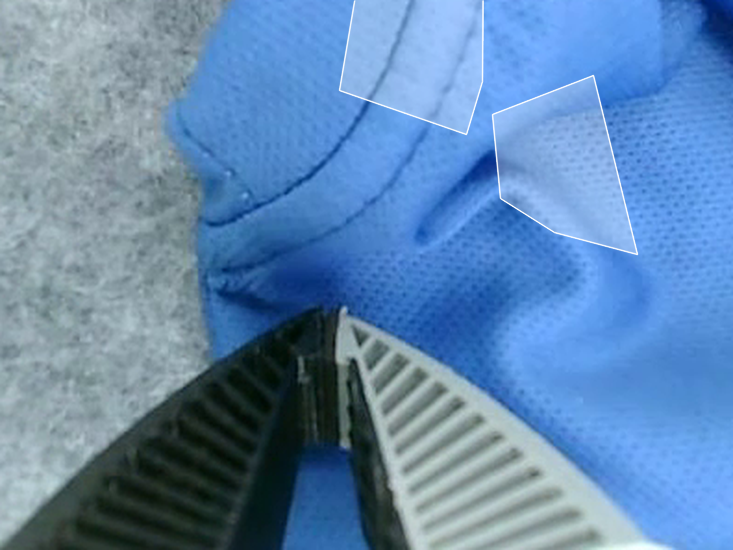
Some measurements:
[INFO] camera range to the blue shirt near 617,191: 5.3 inches
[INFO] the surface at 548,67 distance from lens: 4.6 inches
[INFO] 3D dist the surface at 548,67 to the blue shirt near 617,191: 1.1 inches
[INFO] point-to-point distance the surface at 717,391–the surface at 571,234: 1.3 inches
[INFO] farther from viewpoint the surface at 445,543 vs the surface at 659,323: The surface at 659,323
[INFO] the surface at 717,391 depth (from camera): 5.3 inches
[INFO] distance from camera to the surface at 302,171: 4.6 inches
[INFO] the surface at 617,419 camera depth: 5.2 inches
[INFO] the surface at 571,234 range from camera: 5.2 inches
